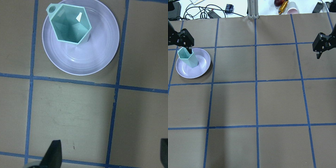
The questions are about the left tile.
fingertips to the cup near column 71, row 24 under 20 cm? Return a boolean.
false
